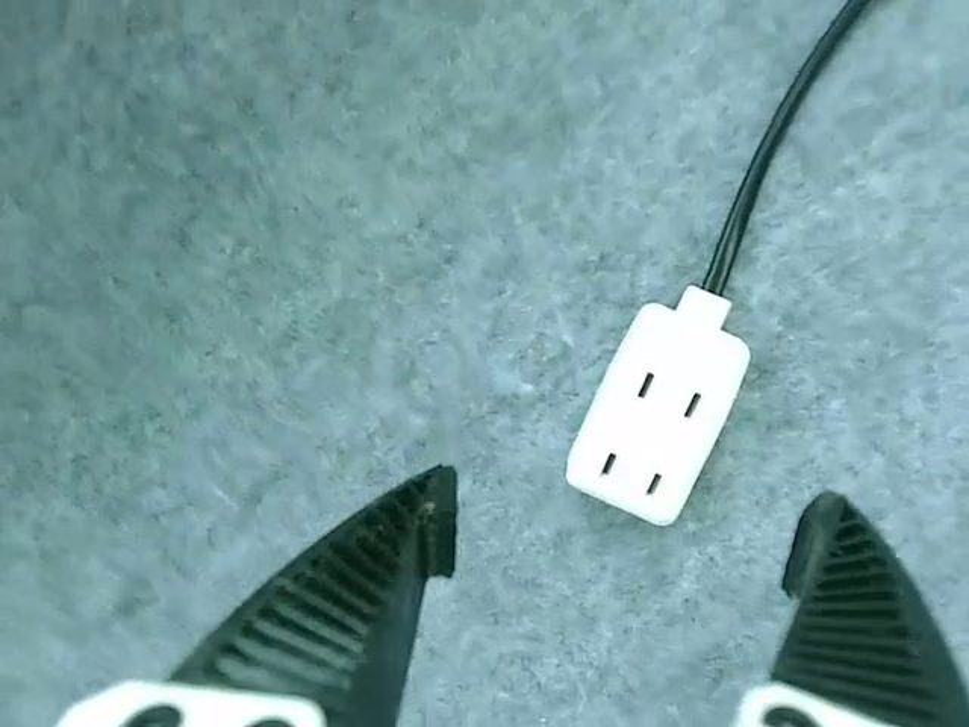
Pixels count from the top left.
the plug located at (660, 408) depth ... 6.4 inches
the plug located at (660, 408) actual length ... 2.3 inches
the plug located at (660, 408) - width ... 1.2 inches
